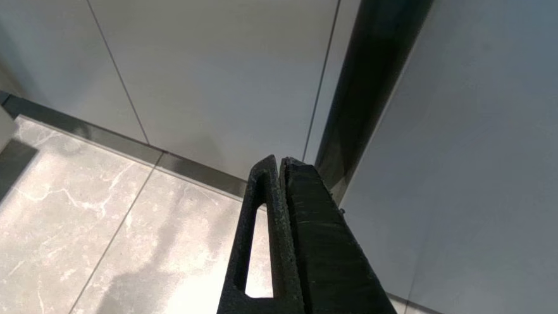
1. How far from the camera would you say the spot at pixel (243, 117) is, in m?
approximately 0.635 metres
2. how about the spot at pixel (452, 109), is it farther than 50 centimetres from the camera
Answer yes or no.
no
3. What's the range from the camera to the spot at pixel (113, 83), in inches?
approximately 27.0 inches
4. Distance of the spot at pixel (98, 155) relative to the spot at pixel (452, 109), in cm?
approximately 81.0 centimetres
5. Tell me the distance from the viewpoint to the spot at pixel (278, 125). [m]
approximately 0.623 metres
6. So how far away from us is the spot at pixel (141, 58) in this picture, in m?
approximately 0.594 metres
